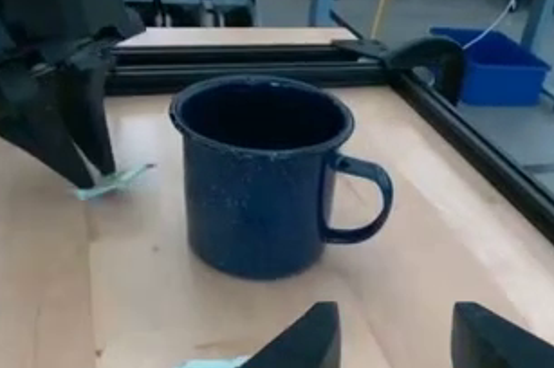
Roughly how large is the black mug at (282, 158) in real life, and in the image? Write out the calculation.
True size ≈ 12.3 cm
Opposite edges: (271, 76), (299, 271)
Size in pixels = √((299 - 271)² + (271 - 76)²) = 197 px
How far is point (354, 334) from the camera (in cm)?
31.7
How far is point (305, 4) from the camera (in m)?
3.183
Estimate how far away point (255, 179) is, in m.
0.300
